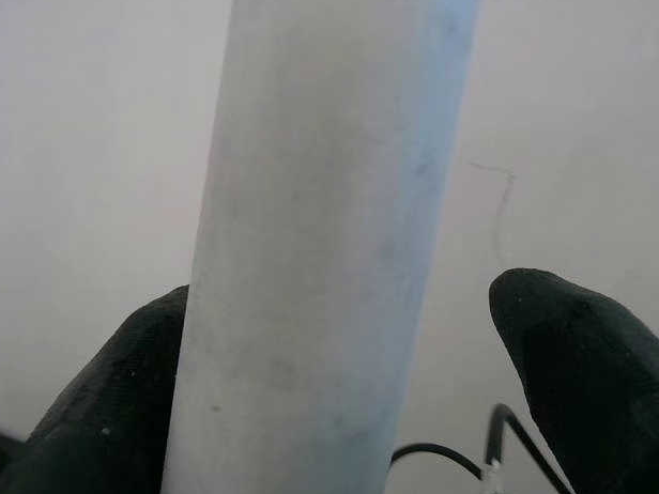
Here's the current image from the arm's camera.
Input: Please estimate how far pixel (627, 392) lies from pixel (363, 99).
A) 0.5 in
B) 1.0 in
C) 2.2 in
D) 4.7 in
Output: C
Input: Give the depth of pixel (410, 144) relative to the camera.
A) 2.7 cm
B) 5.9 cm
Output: B
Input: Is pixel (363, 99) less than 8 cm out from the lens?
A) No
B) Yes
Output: B
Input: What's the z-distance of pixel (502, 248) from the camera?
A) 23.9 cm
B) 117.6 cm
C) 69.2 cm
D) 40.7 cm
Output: D
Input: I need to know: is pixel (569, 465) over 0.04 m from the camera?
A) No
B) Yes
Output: B
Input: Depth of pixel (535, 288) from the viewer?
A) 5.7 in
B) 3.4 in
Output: B
